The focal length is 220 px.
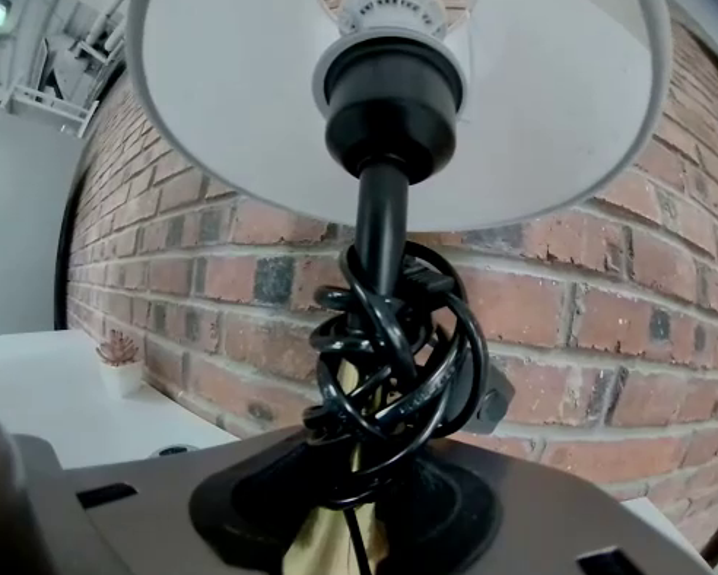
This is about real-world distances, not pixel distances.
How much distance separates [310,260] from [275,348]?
83mm

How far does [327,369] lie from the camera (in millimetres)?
77

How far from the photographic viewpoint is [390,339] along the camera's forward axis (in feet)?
0.241

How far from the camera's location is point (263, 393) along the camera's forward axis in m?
0.181

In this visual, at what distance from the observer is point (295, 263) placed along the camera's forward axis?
0.183m

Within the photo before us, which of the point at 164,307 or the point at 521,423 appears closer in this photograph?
the point at 521,423

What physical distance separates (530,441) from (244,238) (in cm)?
30.5

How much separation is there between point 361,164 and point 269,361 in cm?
17.3

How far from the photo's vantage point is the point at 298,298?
0.179 m

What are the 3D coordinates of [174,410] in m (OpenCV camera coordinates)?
(-0.233, 0.150, 0.197)

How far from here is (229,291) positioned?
0.201m

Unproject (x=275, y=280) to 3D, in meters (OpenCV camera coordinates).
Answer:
(-0.074, -0.007, 0.187)

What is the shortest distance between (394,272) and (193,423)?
0.280 m

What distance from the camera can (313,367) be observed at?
0.560 feet

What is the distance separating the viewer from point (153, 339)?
23.8 centimetres

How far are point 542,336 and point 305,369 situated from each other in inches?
7.23

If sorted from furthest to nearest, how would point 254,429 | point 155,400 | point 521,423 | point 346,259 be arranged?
point 155,400, point 254,429, point 521,423, point 346,259

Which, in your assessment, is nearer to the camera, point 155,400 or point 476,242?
point 476,242

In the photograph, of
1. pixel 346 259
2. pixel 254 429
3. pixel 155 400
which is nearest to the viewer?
pixel 346 259

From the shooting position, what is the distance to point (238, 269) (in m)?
0.200

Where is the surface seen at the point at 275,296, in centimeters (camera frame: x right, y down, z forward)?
(-7.4, 0.7, 18.6)

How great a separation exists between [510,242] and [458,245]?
3.8cm

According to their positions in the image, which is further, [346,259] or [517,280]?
[517,280]
